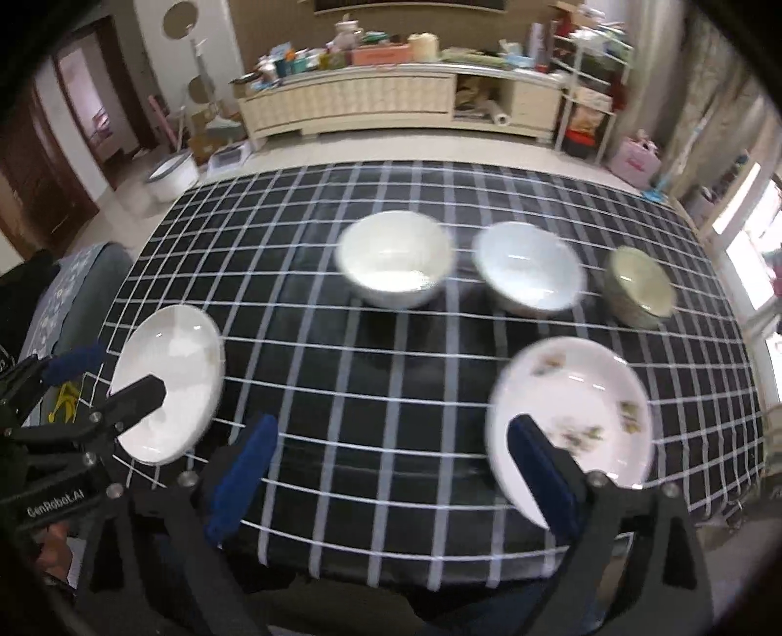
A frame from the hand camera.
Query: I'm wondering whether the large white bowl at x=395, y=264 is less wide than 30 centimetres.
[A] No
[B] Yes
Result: B
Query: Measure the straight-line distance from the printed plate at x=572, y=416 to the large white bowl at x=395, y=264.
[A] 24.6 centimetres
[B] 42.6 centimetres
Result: A
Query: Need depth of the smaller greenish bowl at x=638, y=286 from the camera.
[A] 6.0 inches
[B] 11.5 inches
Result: B
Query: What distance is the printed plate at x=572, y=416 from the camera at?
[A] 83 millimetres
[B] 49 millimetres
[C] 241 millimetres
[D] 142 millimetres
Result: C
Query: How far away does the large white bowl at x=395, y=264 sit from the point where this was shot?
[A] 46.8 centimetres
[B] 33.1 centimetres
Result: B
